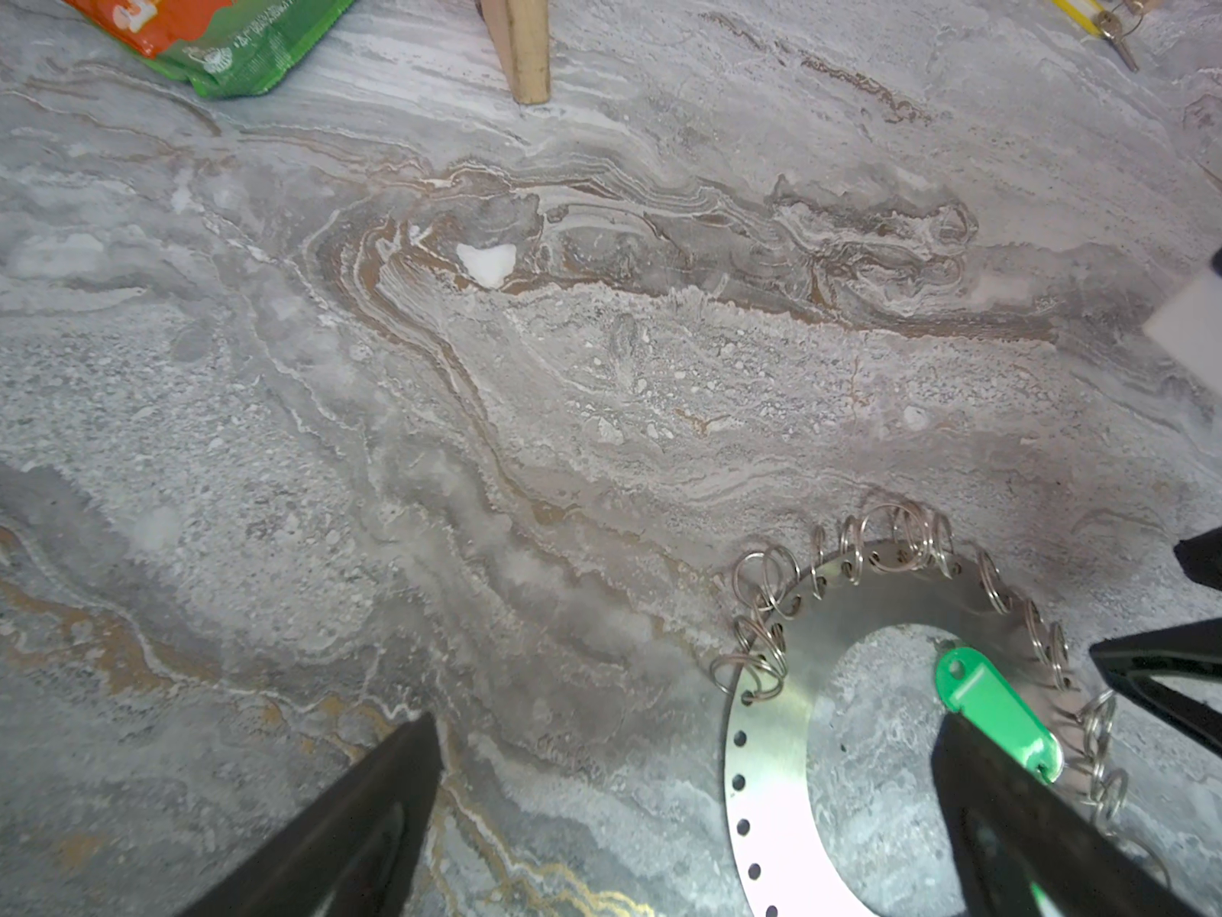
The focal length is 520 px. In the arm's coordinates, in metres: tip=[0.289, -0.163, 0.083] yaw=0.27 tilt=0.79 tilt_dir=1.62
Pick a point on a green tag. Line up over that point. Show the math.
Green tag: at (973, 689)
Spot straight below the gripper: (630, 693)
Gap right in the image ≈ 0.121 m
Gap up in the image ≈ -0.002 m
Image right, in the arm's axes = (cos(yaw), sin(yaw)) = (cos(0.27), sin(0.27)) = (0.964, 0.267)
Image up, in the arm's axes = (-sin(yaw), cos(yaw)) = (-0.267, 0.964)
Move = gap right · image right + gap up · image up = 0.121 · (0.964, 0.267) + (-0.002) · (-0.267, 0.964) = (0.117, 0.030) m
Target = tip + move = (0.289, -0.163) + (0.117, 0.030) = (0.406, -0.133) m
Length of the move = √(0.117² + 0.030²) = 0.121 m
Lined up before the move (within 0.02 m)? 0.121 ≥ 0.02, so no
